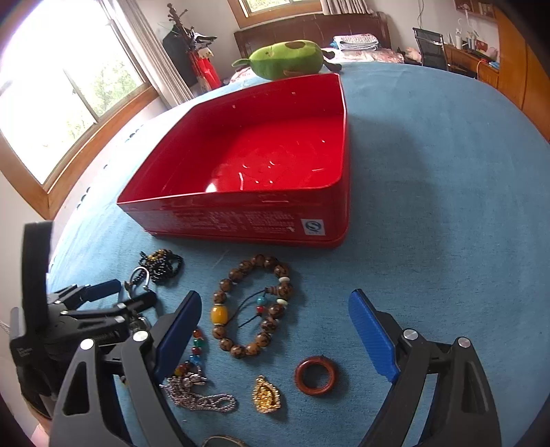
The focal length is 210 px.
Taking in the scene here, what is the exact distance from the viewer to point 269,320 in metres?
0.14

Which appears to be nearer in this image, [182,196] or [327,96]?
[182,196]

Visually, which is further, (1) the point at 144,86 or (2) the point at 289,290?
(1) the point at 144,86

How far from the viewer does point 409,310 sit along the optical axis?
121 millimetres

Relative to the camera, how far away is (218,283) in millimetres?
179

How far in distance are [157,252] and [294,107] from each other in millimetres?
276

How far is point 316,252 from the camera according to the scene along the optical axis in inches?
6.60

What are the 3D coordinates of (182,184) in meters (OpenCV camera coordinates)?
(-0.136, -0.074, 0.283)

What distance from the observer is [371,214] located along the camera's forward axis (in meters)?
0.17

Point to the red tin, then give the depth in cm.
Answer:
(247, 165), 25.8 cm

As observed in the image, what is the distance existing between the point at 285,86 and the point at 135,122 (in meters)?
1.73

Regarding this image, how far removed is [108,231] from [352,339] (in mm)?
404

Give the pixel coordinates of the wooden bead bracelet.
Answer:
[254,305]

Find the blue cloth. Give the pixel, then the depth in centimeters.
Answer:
[429, 206], 15.4 centimeters

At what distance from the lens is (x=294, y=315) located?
5.76 inches

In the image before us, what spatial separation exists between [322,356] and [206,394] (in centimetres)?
9.9

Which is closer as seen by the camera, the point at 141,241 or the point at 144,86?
the point at 141,241

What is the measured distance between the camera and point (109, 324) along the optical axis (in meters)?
0.11

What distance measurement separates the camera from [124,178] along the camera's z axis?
403mm

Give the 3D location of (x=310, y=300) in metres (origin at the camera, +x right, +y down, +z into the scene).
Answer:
(0.026, 0.048, 0.149)
